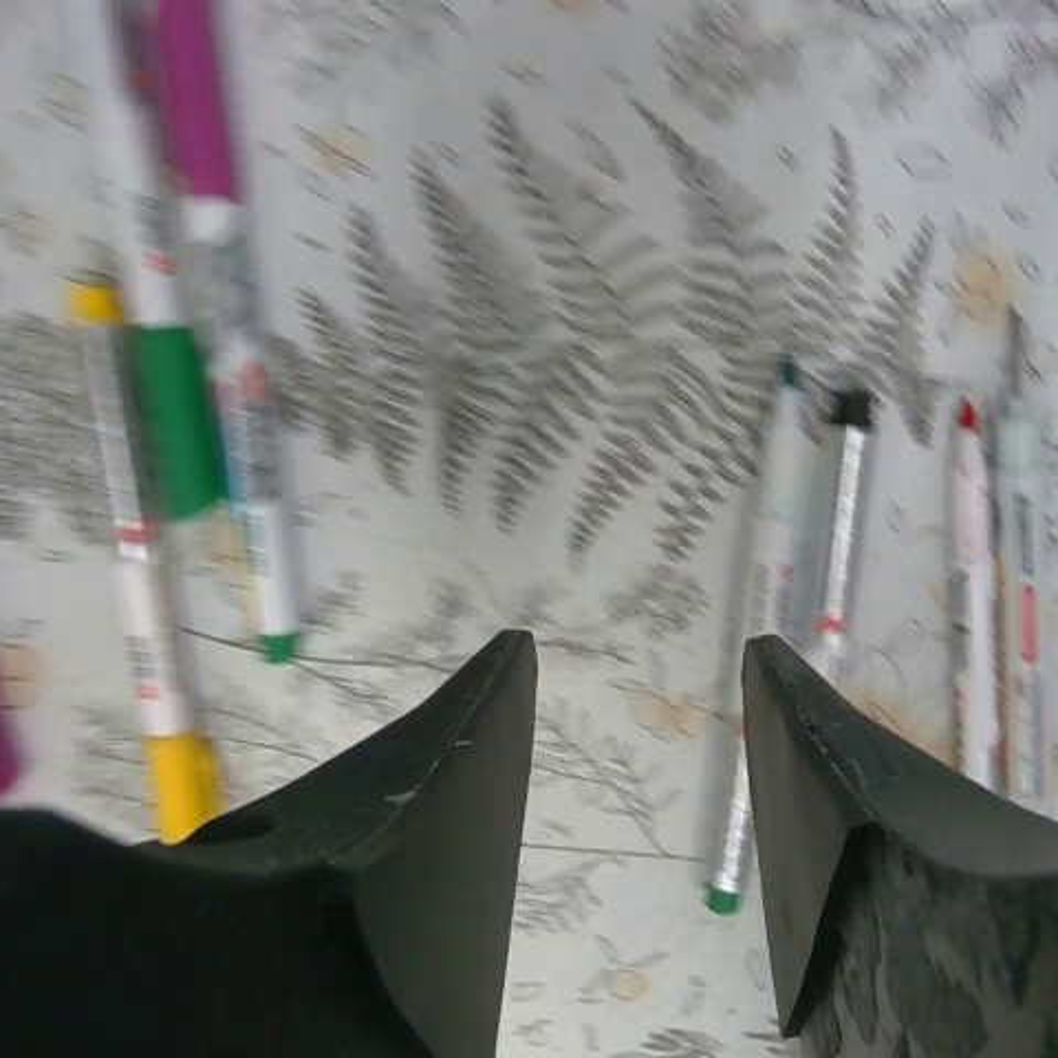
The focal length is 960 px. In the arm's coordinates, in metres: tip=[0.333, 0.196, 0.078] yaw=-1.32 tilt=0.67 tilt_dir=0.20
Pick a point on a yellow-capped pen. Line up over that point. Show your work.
Yellow-capped pen: at (170, 726)
Where the gripper would land: (630, 553)
Gap right in the picture ≈ -0.105 m
Gap up in the picture ≈ -0.037 m
Picture right, in the arm's axes = (cos(yaw), sin(yaw)) = (cos(-1.32), sin(-1.32)) = (0.248, -0.969)
Picture up, in the arm's axes = (-sin(yaw), cos(yaw)) = (0.969, 0.248)
Move = gap right × picture right + gap up × picture up = -0.105 × (0.248, -0.969) + (-0.037) × (0.969, 0.248) = (-0.062, 0.093) m
New position = tip + move = (0.333, 0.196) + (-0.062, 0.093) = (0.271, 0.289) m
Distance to move = √((-0.062)² + 0.093²) = 0.112 m
Lined up to begin with (within 0.02 m)? 0.112 ≥ 0.02, so no
